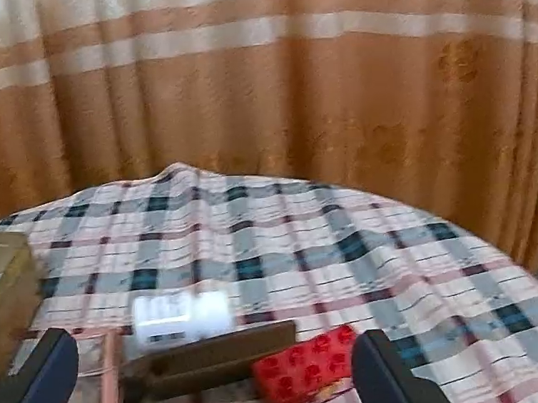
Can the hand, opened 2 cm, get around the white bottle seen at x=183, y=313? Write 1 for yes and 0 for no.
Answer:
0
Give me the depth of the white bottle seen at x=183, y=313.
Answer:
Roughly 24.4 cm.
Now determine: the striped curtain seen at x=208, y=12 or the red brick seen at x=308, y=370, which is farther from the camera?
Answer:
The striped curtain.
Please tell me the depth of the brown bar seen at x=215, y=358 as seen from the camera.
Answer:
Roughly 23.0 cm.
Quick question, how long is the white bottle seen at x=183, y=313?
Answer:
Roughly 5.8 cm.
